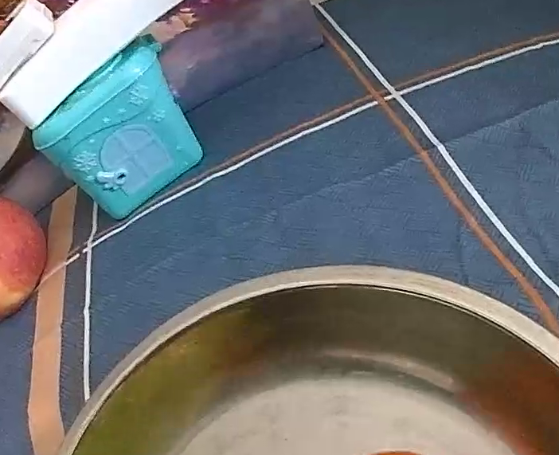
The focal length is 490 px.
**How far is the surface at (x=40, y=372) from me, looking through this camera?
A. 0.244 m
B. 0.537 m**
A

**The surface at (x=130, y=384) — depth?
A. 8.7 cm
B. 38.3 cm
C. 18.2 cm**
C

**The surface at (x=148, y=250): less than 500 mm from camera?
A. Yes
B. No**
A

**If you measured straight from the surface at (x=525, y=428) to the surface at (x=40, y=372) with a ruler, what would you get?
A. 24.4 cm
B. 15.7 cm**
A

